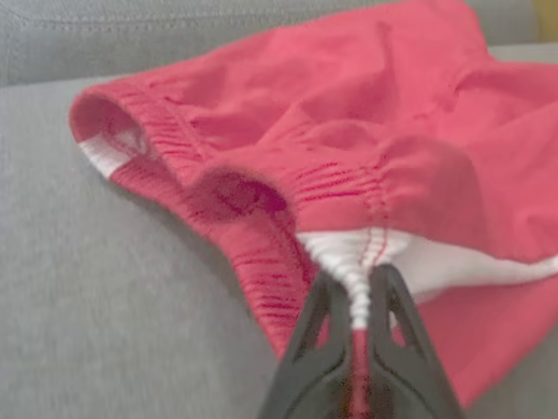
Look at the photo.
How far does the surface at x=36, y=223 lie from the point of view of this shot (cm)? 21.1
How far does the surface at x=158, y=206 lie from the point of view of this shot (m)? 0.219
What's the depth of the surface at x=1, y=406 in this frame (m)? 0.159
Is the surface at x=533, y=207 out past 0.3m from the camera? no
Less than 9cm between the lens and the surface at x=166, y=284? no
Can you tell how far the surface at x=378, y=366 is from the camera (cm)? 7.8
